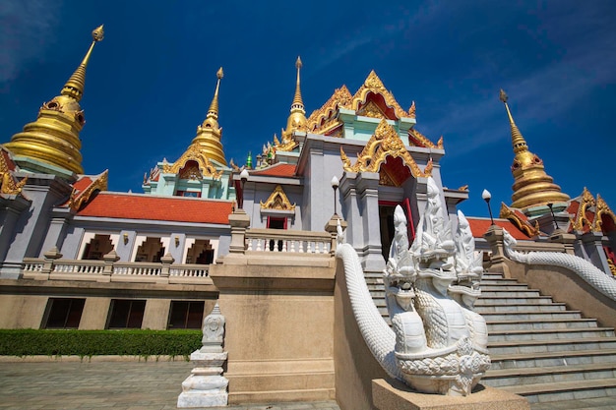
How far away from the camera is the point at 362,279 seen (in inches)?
224

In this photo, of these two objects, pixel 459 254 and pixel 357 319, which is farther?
pixel 357 319

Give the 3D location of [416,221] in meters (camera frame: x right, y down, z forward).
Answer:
(4.67, 0.72, 12.93)

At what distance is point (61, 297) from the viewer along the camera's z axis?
1242 cm

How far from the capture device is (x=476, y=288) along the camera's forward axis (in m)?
3.25

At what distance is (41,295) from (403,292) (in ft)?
50.3

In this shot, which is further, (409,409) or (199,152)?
(199,152)

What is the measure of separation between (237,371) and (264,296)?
5.06ft

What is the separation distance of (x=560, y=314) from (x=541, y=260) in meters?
1.78

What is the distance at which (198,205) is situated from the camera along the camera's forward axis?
19703 mm

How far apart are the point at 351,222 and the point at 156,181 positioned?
917 inches

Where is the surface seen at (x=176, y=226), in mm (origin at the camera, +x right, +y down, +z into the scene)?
(-7733, 1274, 17734)

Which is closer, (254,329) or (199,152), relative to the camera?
(254,329)

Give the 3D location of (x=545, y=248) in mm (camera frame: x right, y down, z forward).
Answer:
(8819, 1607, 11180)

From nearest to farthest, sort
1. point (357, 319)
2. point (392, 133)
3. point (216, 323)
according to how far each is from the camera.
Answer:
1. point (357, 319)
2. point (216, 323)
3. point (392, 133)

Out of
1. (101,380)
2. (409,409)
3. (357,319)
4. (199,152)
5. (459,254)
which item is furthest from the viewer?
(199,152)

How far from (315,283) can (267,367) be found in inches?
77.7

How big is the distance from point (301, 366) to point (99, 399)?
4.01 meters

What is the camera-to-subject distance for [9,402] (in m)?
5.80

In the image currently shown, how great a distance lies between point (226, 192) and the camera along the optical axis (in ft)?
92.6

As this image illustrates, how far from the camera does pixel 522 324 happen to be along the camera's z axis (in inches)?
266

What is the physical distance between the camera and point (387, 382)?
3191 mm

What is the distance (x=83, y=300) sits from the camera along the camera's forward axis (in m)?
12.7
